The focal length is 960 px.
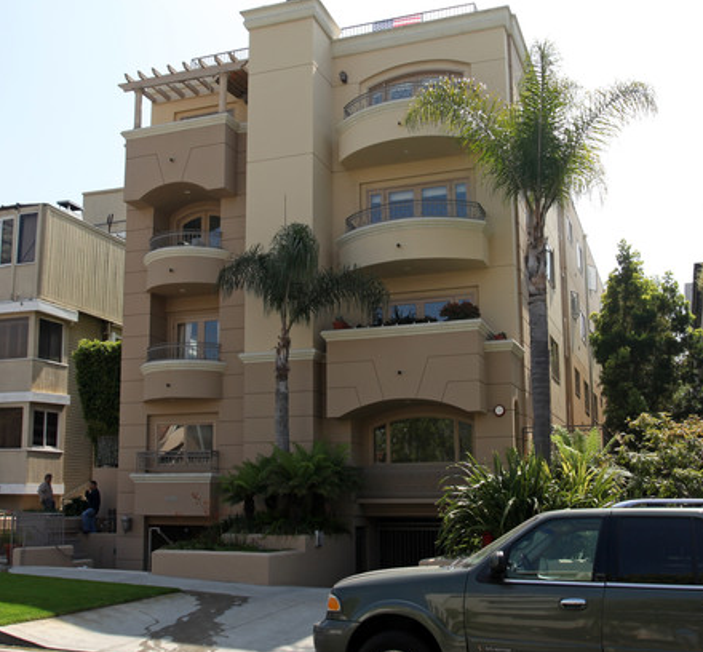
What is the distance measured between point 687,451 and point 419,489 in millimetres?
7614

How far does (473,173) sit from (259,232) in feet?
18.8

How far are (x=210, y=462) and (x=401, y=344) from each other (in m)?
6.38

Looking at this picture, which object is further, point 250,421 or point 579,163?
point 250,421

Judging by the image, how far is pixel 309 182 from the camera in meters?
24.6

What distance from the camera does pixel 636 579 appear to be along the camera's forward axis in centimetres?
749

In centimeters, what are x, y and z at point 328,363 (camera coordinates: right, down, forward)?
(-57, 91, 2331)

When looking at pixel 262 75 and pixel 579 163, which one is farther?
pixel 262 75

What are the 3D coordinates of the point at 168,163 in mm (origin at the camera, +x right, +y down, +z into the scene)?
(-5084, -4508, 26320)

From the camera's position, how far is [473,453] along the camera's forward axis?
22.8 m

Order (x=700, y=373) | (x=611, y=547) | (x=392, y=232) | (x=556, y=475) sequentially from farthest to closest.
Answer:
1. (x=700, y=373)
2. (x=392, y=232)
3. (x=556, y=475)
4. (x=611, y=547)

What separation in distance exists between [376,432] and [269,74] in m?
9.99

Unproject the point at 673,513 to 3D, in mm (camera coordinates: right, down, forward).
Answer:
(2556, 1489, 7713)

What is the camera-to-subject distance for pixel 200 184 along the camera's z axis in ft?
84.9

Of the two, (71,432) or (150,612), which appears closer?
(150,612)

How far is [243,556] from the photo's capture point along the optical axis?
18.7 m

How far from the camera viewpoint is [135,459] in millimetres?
26164

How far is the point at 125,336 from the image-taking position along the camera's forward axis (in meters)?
27.0

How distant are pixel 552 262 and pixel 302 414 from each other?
36.1 ft

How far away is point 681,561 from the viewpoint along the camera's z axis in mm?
7475

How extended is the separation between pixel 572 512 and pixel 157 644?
20.8 feet

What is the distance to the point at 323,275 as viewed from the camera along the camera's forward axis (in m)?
23.1

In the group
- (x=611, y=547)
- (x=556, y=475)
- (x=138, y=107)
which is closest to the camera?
(x=611, y=547)
